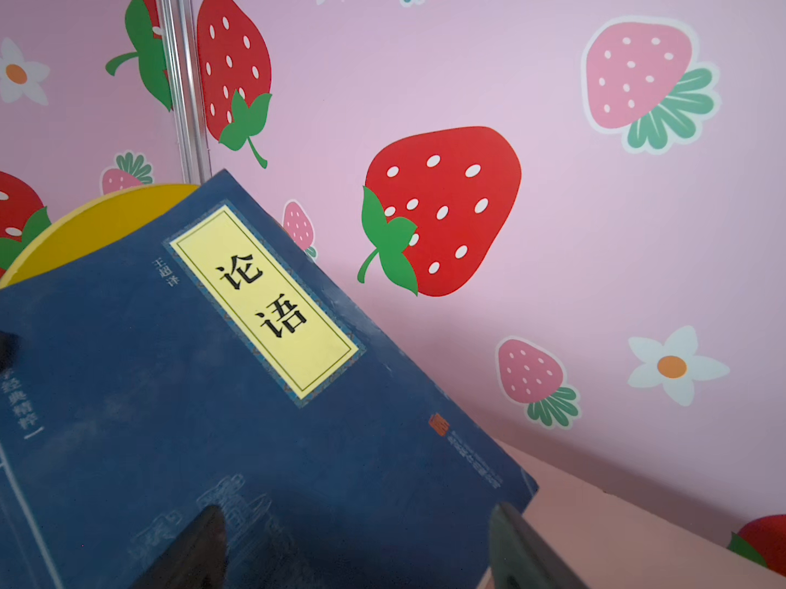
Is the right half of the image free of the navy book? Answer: Yes.
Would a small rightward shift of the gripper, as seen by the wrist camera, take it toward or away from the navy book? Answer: Away from.
